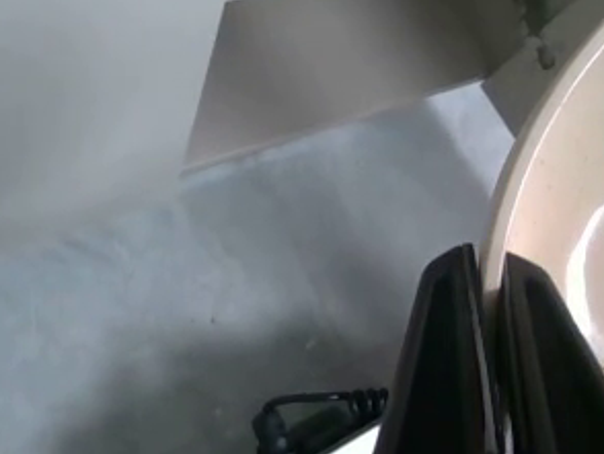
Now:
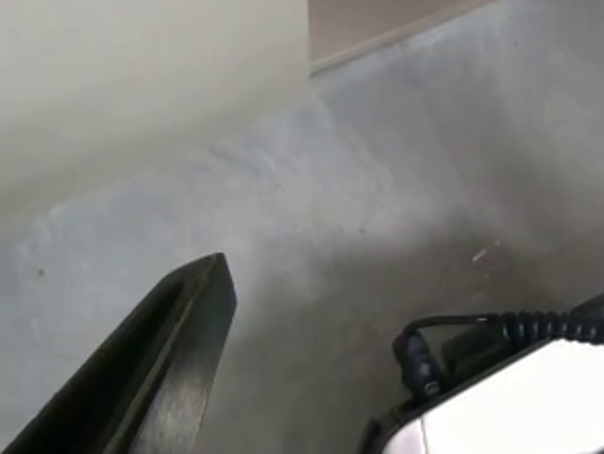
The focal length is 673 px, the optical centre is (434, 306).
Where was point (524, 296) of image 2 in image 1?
[363, 383]
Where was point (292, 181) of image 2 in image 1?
[145, 274]
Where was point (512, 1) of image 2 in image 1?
[354, 126]
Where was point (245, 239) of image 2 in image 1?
[94, 327]
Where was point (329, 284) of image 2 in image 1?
[179, 372]
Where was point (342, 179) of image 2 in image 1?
[194, 273]
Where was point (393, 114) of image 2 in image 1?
[246, 216]
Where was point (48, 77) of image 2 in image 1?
out of view
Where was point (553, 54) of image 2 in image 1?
[389, 173]
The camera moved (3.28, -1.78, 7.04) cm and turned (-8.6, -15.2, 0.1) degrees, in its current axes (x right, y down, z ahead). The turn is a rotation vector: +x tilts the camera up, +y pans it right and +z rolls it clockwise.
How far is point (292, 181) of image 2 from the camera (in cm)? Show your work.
Match in image 1: (145, 274)
Lens distortion: small
Without the rotation = (145, 274) rotated by (8.6, 15.2, -0.1) degrees = (336, 177)
Disparity in x = 336 - 292 = 44 px
Pixels from centre = 336 - 434 = -98 px
Depth = (focal length * move right - pixels from centre * move ahead) / disparity = (673 * 3.28 - (-98) * 7.04) / 44 = (2207.44 - (-689.92)) / 44 = 2897.36 / 44 = 65.8 cm
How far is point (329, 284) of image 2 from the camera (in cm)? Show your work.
Match in image 1: (179, 372)
Lens distortion: small
Without the rotation = (179, 372) rotated by (8.6, 15.2, -0.1) degrees = (369, 270)
Disparity in x = 369 - 329 = 40 px
Pixels from centre = 369 - 434 = -65 px
Depth = (focal length * move right - pixels from centre * move ahead) / disparity = (673 * 3.28 - (-65) * 7.04) / 40 = (2207.44 - (-457.6)) / 40 = 2665.04 / 40 = 66.6 cm
